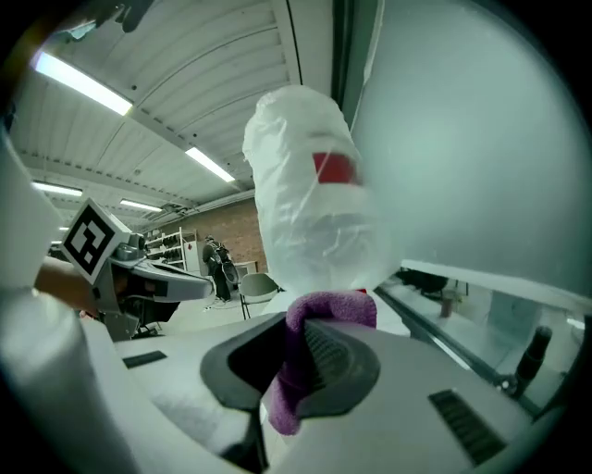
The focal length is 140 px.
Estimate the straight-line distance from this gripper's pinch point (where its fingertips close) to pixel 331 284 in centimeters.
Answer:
12.5

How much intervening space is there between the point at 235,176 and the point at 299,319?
367.1 centimetres

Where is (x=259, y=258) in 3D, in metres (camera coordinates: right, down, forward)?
(-0.977, 0.445, 3.650)

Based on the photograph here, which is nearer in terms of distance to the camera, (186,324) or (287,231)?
(287,231)

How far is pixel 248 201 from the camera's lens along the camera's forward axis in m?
3.715

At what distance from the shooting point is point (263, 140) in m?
0.223

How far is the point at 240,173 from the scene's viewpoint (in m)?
2.982

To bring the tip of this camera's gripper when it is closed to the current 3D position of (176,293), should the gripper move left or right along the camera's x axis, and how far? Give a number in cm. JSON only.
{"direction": "left", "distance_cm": 13.8}

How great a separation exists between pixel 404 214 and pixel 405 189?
0.480 feet

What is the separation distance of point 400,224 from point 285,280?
0.873 meters

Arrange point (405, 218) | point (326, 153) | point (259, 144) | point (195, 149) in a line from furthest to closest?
point (195, 149), point (405, 218), point (259, 144), point (326, 153)

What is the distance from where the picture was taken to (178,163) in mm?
2013

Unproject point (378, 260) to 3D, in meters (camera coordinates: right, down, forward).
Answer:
(0.131, 0.029, 0.202)

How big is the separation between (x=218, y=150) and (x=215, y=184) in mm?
1316

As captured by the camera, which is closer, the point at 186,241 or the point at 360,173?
the point at 360,173

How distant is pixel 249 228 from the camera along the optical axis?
3.711m

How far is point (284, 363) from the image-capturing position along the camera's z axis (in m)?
0.094

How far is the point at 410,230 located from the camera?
2.200 ft

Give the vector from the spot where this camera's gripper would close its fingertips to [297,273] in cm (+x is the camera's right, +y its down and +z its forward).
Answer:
(0.9, -0.1, 12.0)

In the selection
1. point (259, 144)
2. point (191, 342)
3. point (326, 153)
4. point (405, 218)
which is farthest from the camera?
point (405, 218)

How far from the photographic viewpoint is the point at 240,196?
3542 millimetres

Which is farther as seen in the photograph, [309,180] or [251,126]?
[251,126]

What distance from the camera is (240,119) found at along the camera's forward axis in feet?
5.115

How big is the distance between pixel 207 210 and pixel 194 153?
8.690 ft

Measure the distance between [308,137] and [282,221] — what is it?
14.4 cm

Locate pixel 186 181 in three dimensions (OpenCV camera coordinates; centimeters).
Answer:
(-260.3, -143.0, 267.8)

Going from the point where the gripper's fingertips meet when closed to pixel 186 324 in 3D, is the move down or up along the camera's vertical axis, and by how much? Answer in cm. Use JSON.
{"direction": "down", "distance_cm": 134.5}
